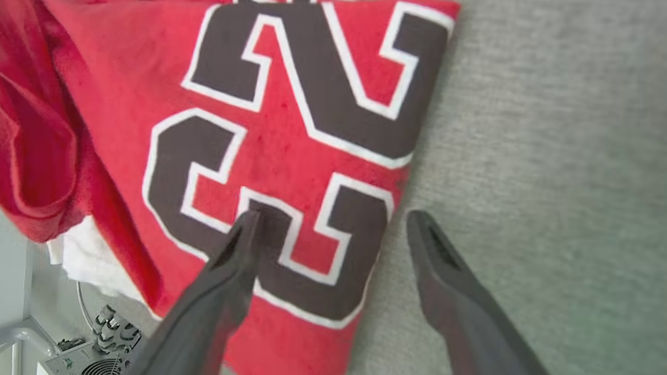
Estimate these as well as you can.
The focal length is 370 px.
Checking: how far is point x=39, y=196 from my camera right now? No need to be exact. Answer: Around 14 cm
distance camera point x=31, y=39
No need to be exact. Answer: Around 15 cm
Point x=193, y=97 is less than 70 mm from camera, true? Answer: No
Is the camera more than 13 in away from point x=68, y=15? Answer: No
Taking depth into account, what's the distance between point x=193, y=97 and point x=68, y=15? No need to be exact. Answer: Around 7 cm
